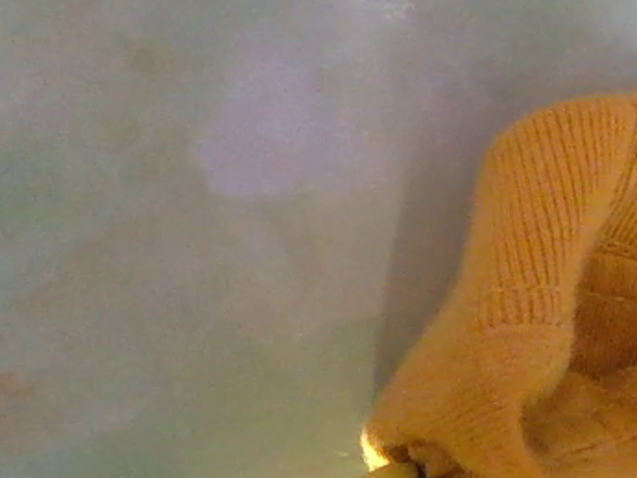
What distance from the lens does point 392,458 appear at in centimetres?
8.9

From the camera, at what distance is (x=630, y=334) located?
89 mm

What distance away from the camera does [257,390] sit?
86 millimetres

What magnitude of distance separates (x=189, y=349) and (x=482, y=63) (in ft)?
0.147

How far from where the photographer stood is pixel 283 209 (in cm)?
7.9

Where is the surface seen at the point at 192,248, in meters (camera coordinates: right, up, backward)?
(-0.013, -0.001, -0.079)

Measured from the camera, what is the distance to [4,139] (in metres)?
0.072

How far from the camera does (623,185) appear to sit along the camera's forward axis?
82 millimetres

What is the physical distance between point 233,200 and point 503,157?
3.0 cm

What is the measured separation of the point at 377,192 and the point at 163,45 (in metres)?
0.026

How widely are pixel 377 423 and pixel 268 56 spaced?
0.045 meters

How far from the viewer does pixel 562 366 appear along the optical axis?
79 millimetres

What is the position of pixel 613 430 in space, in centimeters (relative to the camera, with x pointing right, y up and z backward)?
(3.6, -2.4, -8.5)

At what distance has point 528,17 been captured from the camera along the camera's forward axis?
2.96 inches

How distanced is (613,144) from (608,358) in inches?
1.14

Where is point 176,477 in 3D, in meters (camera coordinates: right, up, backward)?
(-0.016, -0.028, -0.088)

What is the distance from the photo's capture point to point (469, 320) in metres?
0.080

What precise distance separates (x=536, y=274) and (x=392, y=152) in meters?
0.021
